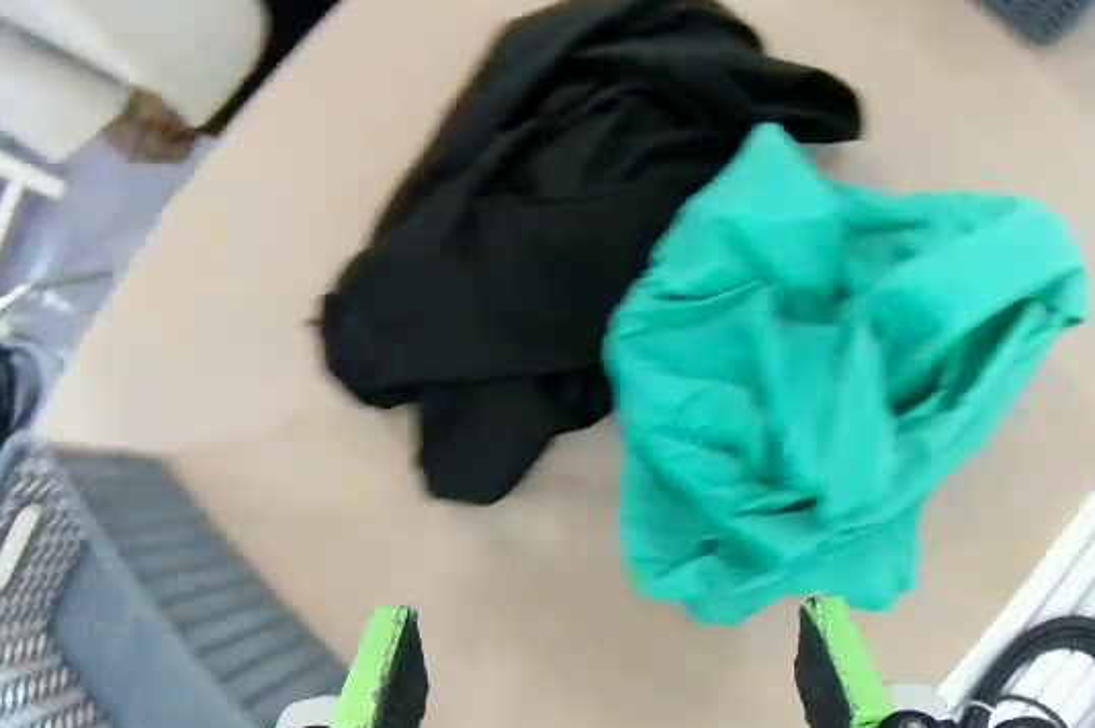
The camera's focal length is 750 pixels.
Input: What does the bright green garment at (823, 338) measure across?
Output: 151 mm
